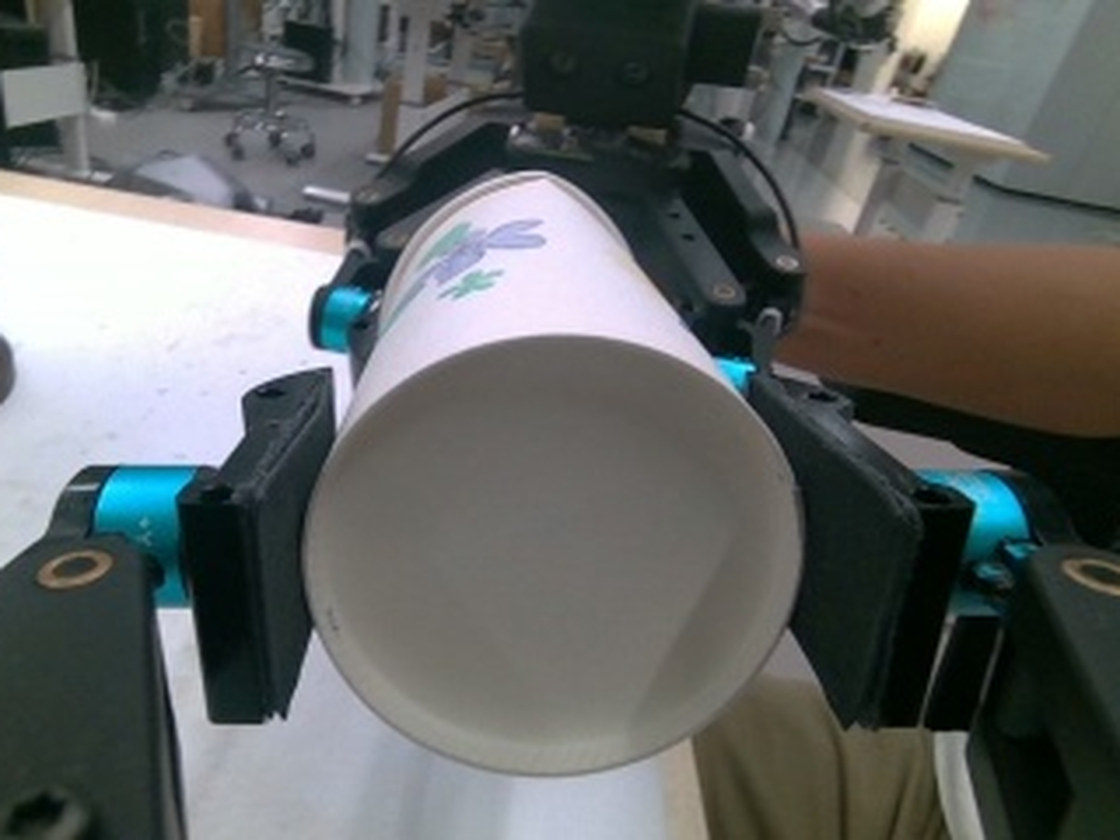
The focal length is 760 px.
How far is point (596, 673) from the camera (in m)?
0.09
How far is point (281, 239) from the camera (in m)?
0.61
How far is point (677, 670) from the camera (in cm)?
8.5
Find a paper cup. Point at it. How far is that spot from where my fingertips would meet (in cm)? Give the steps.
Where the fingertips would meet: at (538, 462), depth ≈ 11.2 cm
Paper cup: at (554, 523), depth ≈ 8.2 cm
Ahead = object depth − fingertip depth = 8.2 − 11.2 = -3.0 cm
Right of the fingertips ≈ -0.1 cm
Down from the fingertips ≈ 0.5 cm
Distance = √(ahead² + right² + down²) = √((-3.0)² + (-0.1)² + 0.5²) = 3.0 cm
